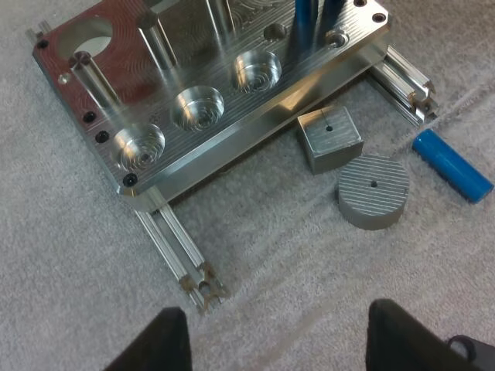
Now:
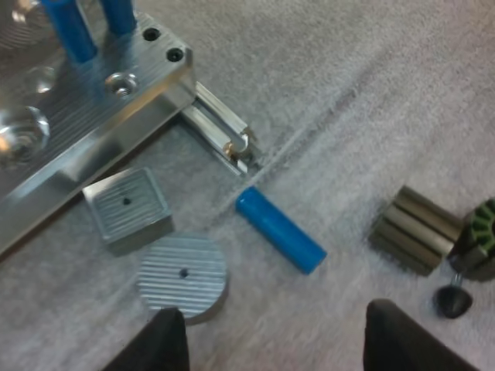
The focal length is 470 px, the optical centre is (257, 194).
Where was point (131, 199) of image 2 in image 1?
[333, 128]
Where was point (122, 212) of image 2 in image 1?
[326, 136]
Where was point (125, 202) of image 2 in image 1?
[328, 129]
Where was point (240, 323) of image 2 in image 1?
[413, 233]
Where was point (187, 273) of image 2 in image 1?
[377, 184]
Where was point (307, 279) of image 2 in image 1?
[473, 207]
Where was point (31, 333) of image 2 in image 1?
[249, 220]
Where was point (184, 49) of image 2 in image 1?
[386, 14]
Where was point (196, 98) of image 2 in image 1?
[385, 57]
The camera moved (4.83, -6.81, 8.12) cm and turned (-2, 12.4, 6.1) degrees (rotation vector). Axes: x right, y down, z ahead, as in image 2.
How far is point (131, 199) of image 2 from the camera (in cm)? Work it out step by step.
Match in image 1: (333, 128)
Lens distortion: small
Corrected for the turn = (333, 128) rotated by (2, -12.4, -6.1) degrees = (223, 110)
Parallax in x = 223 - 131 = 92 px
Pixels from centre = 223 - 257 = -34 px
Depth = (focal length · move right - pixels from centre · move ahead) / parallax = (470 · 4.83 - (-34) · 8.12) / 92 = (2270.1 - (-276.08)) / 92 = 2546.18 / 92 = 27.7 cm
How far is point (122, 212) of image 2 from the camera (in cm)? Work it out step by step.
Match in image 1: (326, 136)
Lens distortion: small
Corrected for the turn = (326, 136) rotated by (2, -12.4, -6.1) degrees = (217, 118)
Parallax in x = 217 - 122 = 95 px
Pixels from centre = 217 - 257 = -40 px
Depth = (focal length · move right - pixels from centre · move ahead) / parallax = (470 · 4.83 - (-40) · 8.12) / 95 = (2270.1 - (-324.8)) / 95 = 2594.9 / 95 = 27.3 cm
